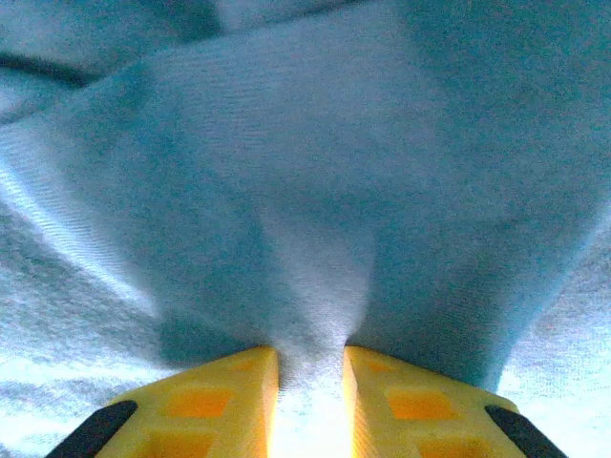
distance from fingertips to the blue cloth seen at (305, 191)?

I'd put it at 0.047 m.

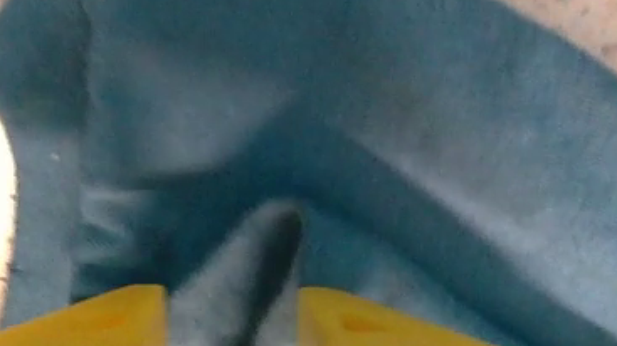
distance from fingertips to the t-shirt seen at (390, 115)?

I'd put it at 0.041 m.

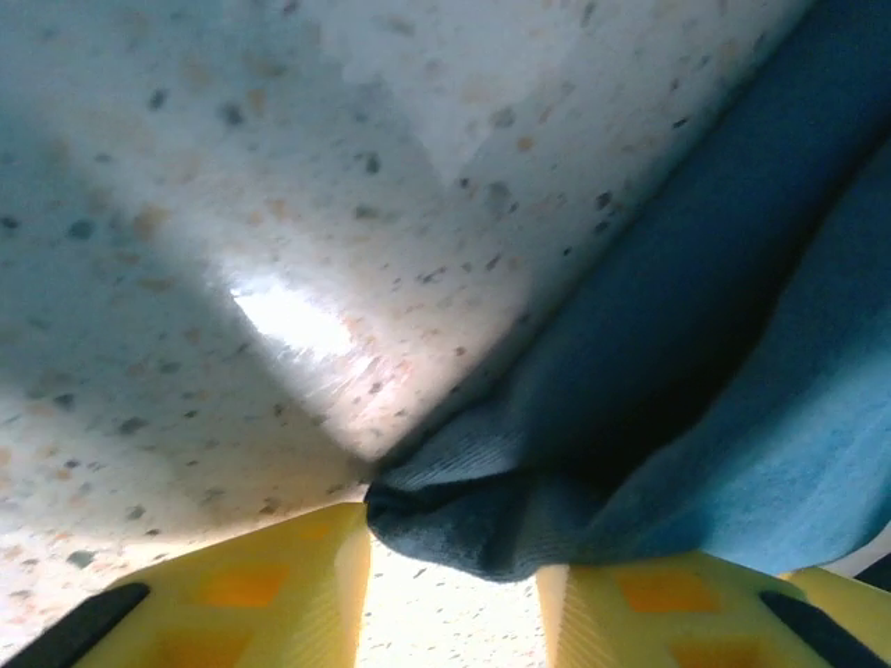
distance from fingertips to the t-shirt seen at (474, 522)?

I'd put it at 0.004 m.

